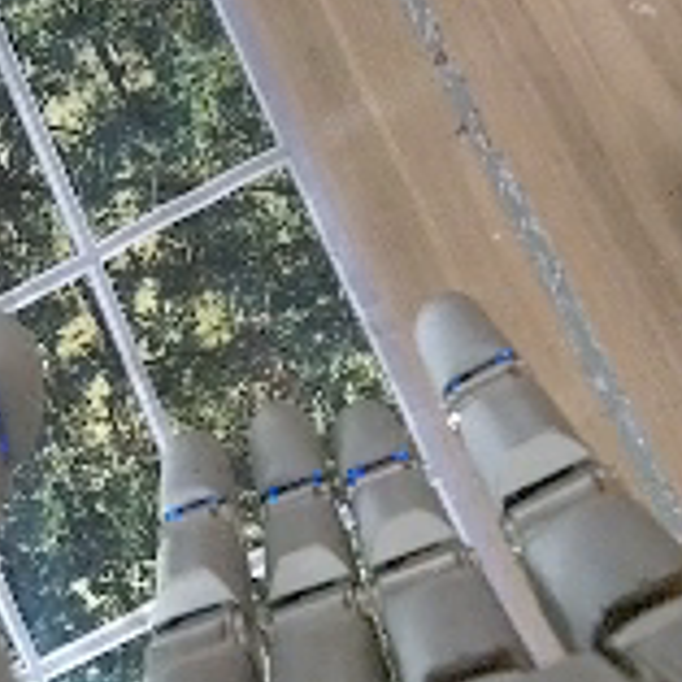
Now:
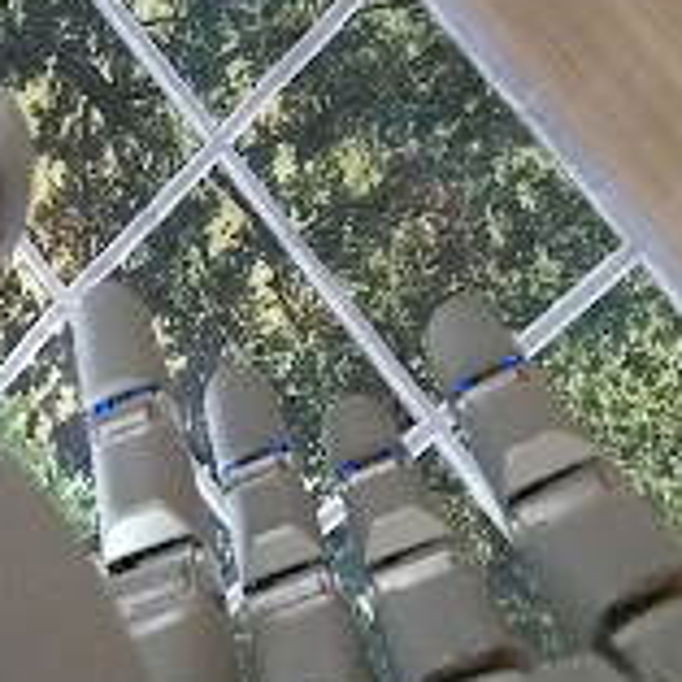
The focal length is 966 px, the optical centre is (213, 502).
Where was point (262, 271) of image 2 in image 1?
[101, 387]
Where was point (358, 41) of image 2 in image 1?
[239, 211]
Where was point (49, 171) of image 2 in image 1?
out of view
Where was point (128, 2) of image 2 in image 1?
[40, 103]
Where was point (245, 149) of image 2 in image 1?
[114, 271]
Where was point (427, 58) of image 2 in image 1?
[295, 248]
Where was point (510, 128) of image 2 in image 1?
[351, 330]
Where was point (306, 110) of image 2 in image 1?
[178, 255]
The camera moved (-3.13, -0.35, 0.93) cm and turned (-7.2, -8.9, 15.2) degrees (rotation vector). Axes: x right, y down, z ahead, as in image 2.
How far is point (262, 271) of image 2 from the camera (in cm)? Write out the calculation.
Match in image 1: (101, 387)
Lens distortion: small, but non-square pixels can throw off triangulation
Depth by eye: about 57.0 cm
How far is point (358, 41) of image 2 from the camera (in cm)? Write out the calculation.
Match in image 1: (239, 211)
Lens distortion: small, but non-square pixels can throw off triangulation
Depth by eye: about 54.5 cm
